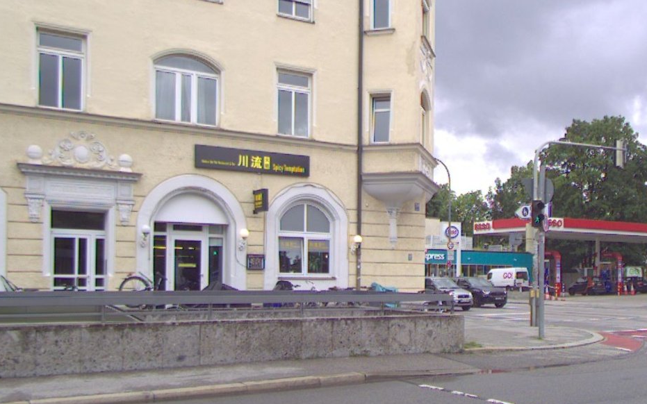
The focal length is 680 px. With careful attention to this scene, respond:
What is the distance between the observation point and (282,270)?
68.1 feet

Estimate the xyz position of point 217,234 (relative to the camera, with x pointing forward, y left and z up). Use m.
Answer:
(20.52, 3.11, -0.94)

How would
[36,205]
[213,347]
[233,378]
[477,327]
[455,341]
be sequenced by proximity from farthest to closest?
[36,205], [477,327], [455,341], [213,347], [233,378]

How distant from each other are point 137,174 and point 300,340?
29.8 ft

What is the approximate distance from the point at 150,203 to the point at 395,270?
26.5 feet

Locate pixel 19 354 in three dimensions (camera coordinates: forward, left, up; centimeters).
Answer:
(970, 421, -204)

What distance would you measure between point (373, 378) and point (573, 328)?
8.87 meters

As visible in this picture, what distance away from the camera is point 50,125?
18.1m

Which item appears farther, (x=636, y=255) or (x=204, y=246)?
(x=636, y=255)

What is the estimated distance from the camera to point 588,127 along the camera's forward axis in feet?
243

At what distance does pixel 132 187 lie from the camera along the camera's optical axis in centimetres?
1886

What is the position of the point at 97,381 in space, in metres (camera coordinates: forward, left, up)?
(9.30, 3.03, -2.33)

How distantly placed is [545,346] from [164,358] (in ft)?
24.8

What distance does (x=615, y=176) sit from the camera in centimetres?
7238

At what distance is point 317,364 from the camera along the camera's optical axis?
10.8m

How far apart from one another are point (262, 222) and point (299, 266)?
1.77 meters

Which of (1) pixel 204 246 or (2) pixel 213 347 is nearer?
(2) pixel 213 347

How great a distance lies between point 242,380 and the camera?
943 centimetres

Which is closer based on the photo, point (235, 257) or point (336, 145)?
point (235, 257)

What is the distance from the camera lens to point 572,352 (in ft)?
42.3

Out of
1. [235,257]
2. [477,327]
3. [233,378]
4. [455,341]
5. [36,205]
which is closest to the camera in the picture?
[233,378]

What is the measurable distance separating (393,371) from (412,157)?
11.8 metres

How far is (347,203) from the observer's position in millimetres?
21753
